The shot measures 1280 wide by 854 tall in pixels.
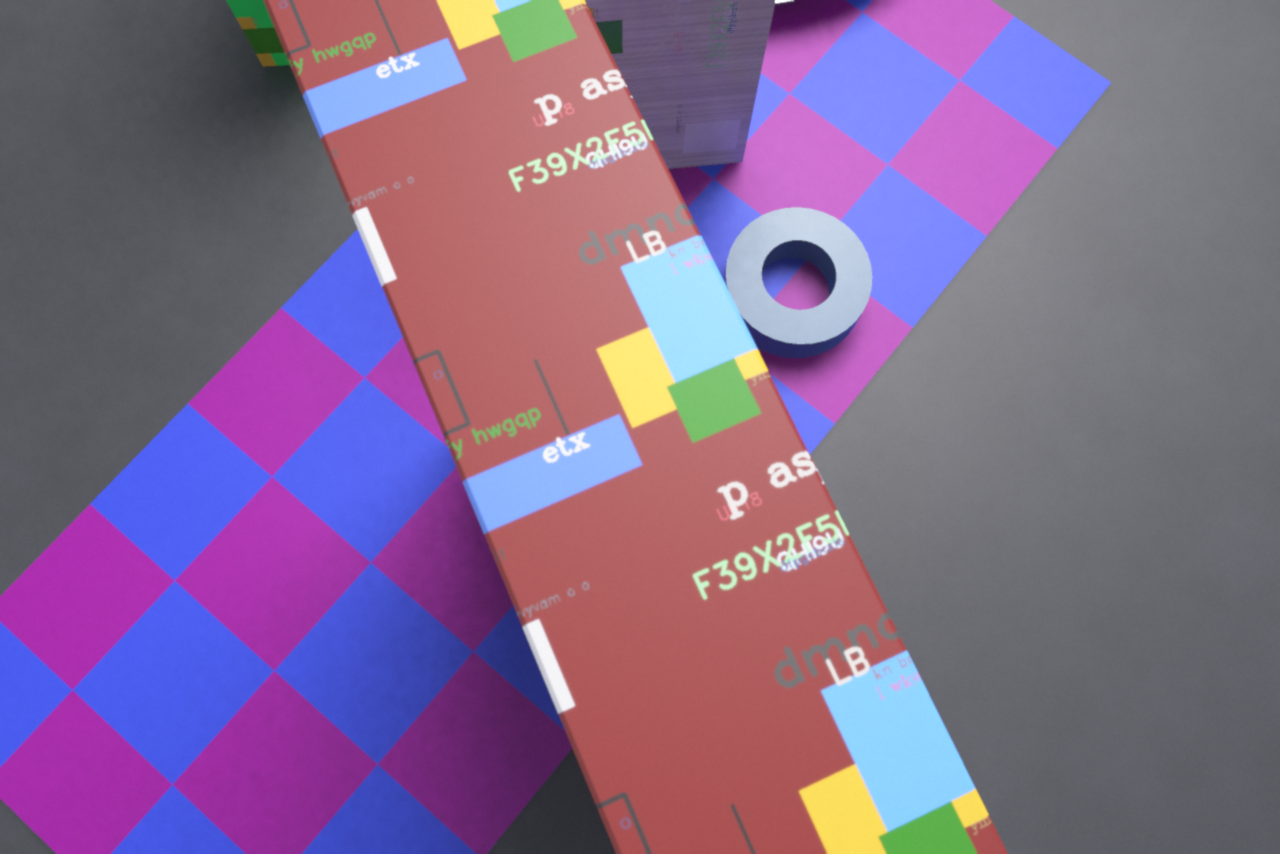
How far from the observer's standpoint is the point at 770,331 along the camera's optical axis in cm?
46.9

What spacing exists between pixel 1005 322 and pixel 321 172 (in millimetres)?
314

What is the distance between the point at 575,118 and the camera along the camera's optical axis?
192 mm

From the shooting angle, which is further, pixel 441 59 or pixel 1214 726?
pixel 1214 726

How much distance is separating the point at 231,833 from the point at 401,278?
33.1 centimetres

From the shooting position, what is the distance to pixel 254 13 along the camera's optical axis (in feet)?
1.583

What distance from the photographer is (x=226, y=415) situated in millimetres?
477

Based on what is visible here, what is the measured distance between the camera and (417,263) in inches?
7.29

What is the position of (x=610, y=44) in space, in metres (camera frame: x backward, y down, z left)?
(-0.410, -0.140, 0.011)

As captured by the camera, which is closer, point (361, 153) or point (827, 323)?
point (361, 153)

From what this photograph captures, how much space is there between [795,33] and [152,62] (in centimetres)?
30.1

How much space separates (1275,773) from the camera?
17.51 inches

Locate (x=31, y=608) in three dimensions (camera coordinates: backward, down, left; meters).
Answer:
(-0.455, 0.074, 0.248)

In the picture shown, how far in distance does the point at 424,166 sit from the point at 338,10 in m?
0.035

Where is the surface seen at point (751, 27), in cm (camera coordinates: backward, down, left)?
(-40.9, -14.6, -4.1)

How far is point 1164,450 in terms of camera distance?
1.569 feet

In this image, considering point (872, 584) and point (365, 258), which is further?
point (365, 258)

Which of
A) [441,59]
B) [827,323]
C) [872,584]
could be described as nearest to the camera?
[872,584]

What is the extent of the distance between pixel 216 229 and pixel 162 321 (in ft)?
0.157

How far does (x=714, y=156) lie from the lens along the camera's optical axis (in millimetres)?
501

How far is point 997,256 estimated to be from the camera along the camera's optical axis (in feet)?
1.642

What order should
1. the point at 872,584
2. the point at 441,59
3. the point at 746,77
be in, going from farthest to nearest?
1. the point at 746,77
2. the point at 441,59
3. the point at 872,584

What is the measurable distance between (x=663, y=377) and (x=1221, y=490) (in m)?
0.382
